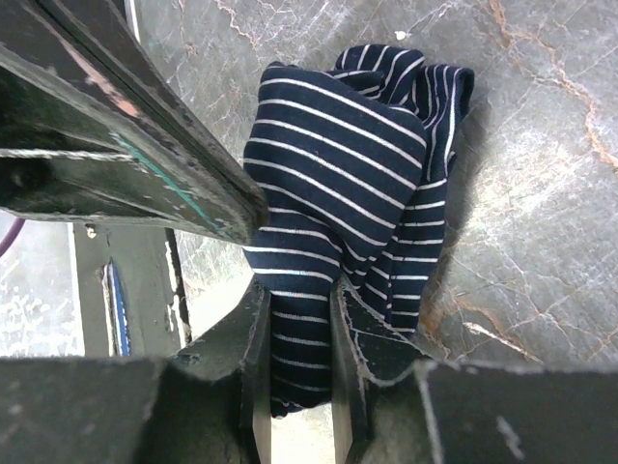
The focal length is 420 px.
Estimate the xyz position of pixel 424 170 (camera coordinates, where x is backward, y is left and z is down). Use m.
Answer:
(-0.134, -0.037, -0.020)

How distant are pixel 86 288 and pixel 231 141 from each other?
0.171 meters

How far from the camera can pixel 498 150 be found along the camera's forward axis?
0.437 feet

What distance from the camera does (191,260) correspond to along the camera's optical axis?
0.232 metres

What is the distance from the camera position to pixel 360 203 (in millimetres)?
122

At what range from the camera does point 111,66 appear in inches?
3.78

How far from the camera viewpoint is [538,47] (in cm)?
12.8

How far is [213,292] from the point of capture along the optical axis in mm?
218

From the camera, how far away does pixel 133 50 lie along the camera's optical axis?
100 millimetres

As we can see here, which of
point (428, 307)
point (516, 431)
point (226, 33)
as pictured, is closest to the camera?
point (516, 431)

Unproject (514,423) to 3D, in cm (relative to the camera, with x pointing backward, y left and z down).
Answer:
(-3.1, -1.5, 1.4)

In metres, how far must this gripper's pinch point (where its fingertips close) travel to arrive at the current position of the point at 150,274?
0.142

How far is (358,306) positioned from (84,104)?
0.080 m

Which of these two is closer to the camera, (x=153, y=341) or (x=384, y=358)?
(x=384, y=358)

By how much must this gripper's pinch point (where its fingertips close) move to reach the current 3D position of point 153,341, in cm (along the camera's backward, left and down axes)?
(-9.9, 9.1, 4.8)

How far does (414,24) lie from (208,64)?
0.126 m

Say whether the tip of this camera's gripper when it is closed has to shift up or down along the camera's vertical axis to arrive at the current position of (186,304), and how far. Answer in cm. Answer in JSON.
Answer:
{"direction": "down", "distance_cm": 2.3}

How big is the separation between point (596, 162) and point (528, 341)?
0.180ft

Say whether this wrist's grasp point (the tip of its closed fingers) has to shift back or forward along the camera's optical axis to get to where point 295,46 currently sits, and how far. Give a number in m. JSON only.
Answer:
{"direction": "forward", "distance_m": 0.043}

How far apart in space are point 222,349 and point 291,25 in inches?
6.57

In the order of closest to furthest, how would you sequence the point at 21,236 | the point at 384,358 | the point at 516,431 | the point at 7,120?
the point at 516,431 → the point at 384,358 → the point at 7,120 → the point at 21,236

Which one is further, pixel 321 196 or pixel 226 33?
pixel 226 33

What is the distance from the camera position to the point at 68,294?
0.319 metres

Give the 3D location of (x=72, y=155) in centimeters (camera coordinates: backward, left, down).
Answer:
(-10.5, 6.0, -1.9)

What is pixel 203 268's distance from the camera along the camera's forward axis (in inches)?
8.84

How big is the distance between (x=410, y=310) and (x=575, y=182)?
62 millimetres

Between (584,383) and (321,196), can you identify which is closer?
(584,383)
